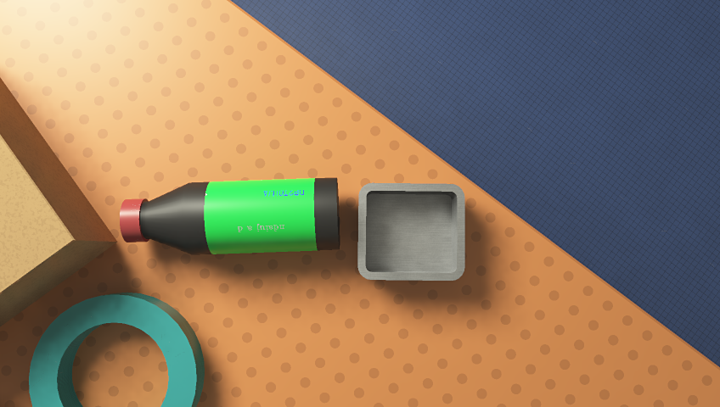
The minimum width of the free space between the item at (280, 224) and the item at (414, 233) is 1.3 cm.
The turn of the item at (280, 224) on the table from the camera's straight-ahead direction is 87°.
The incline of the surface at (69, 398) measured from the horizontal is 90°.
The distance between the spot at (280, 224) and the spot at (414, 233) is 10.2 cm.
